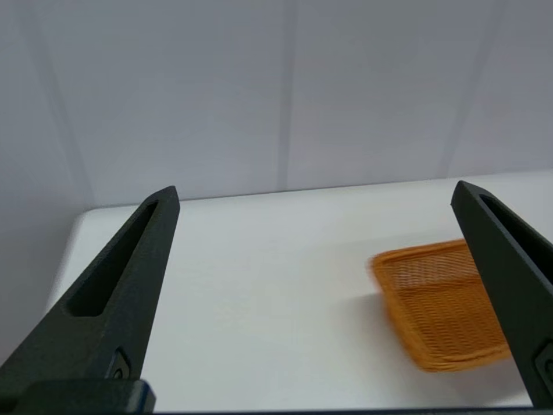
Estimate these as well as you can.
Operator: Is the point at 456,180 nearer to the camera than the point at 200,387, or the other way round?
Robot: point at 200,387
Operator: depth check: the point at 316,32 vs the point at 364,364, which is farther
Robot: point at 316,32
Operator: Does the point at 288,331 sit beyond the 740 millimeters mark from the camera? True or false?
Robot: false
Operator: How far away from the viewer does the point at 134,91 sit in millimeters?
Robot: 604
